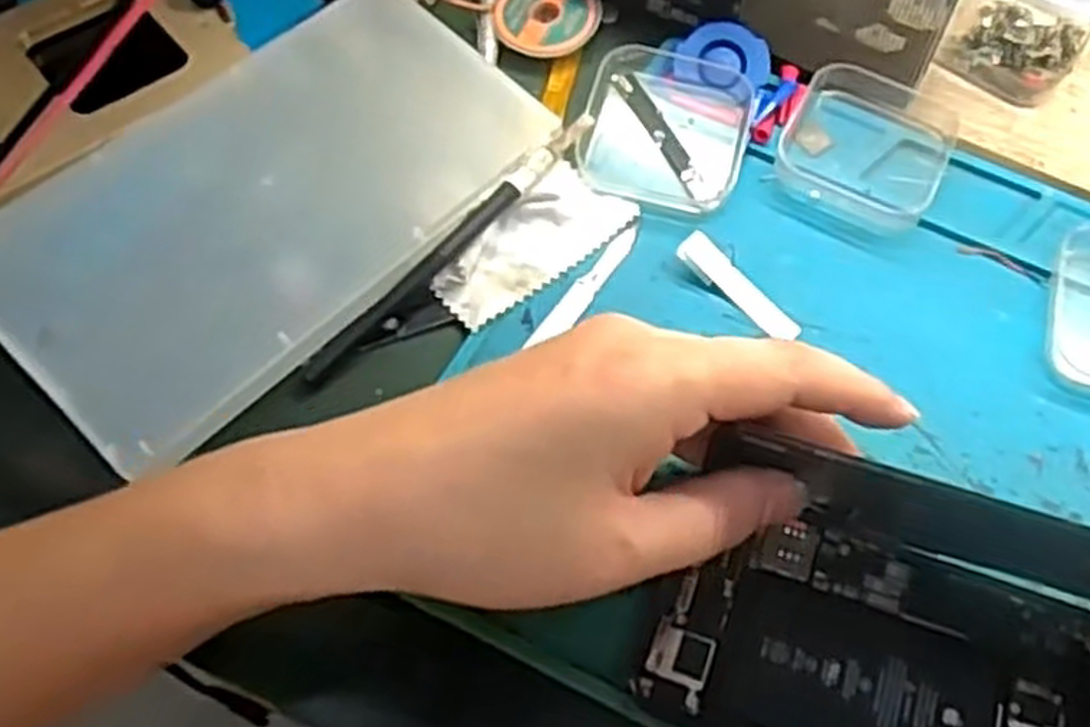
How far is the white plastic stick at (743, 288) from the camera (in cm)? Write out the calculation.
Endpoints: (686, 237), (793, 341)
True size: about 5.4 cm
Size in pixels = sqrt((793 - 686)^2 + (341 - 237)^2) = 149 px
Focal length: about 1030 px
Depth = focal length * true size / size in pixels = 1030 * 5.4 / 149 = 37.3 cm
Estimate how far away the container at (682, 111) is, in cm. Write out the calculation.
Endpoints: (588, 108), (745, 153)
True size: about 6.4 cm
Size in pixels = sqrt((745 - 588)^2 + (153 - 108)^2) = 163 px
Depth = focal length * true size / size in pixels = 1030 * 6.4 / 163 = 40.4 cm
